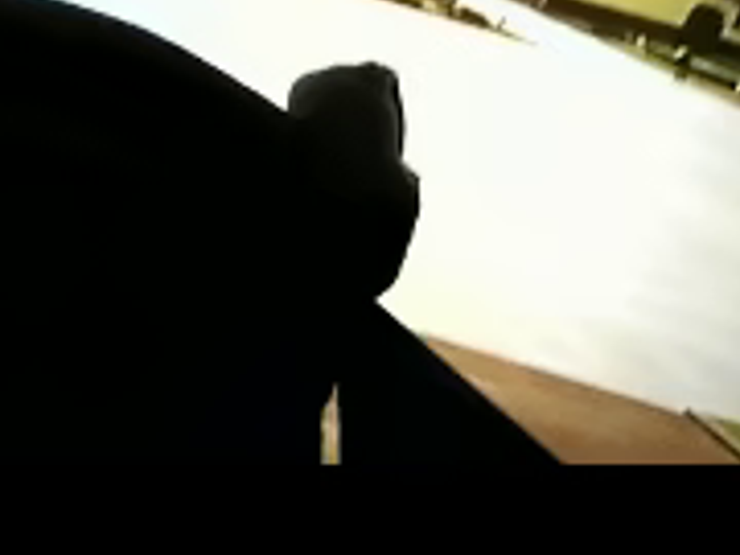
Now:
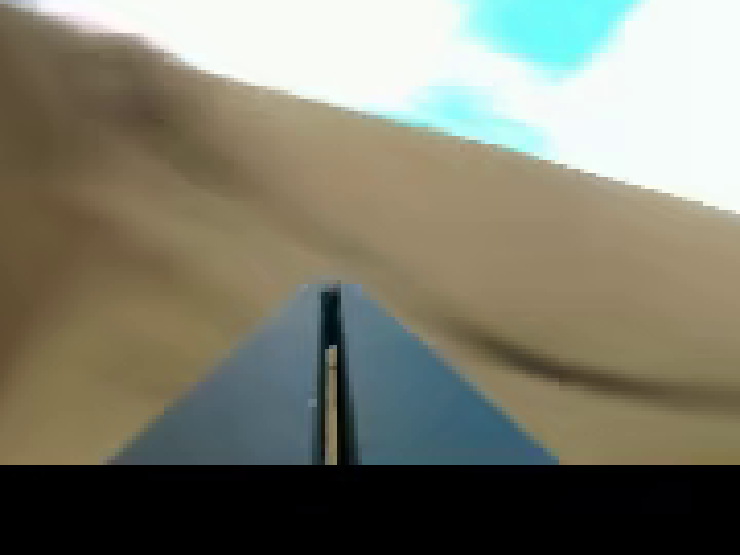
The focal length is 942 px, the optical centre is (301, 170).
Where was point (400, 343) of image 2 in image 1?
on the gripper
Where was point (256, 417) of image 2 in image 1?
on the gripper
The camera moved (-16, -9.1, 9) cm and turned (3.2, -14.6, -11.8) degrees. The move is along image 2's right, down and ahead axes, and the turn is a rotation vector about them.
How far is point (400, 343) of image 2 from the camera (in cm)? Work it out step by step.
Same point in image 1: it moves with the camera, so can't triangulate
Depth ≈ 13.6 cm
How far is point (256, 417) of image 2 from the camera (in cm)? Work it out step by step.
Same point in image 1: it moves with the camera, so can't triangulate
Depth ≈ 11.1 cm
